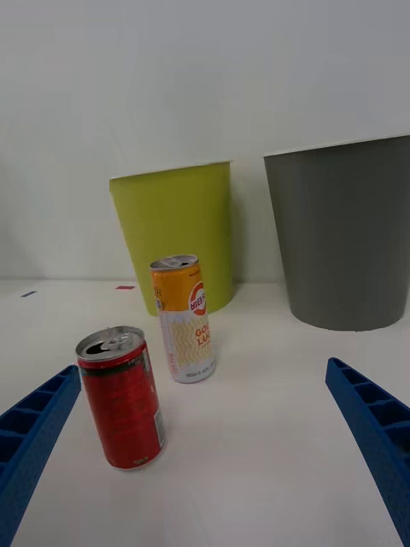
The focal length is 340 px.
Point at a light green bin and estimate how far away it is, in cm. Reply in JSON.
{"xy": [177, 229], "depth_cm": 48.1}
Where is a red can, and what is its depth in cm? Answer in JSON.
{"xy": [122, 397], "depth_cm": 24.3}
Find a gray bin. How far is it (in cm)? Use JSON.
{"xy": [342, 235], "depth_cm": 38.3}
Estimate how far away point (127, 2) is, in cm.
55.2
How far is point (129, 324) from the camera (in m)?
0.54
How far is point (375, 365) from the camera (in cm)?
35.4
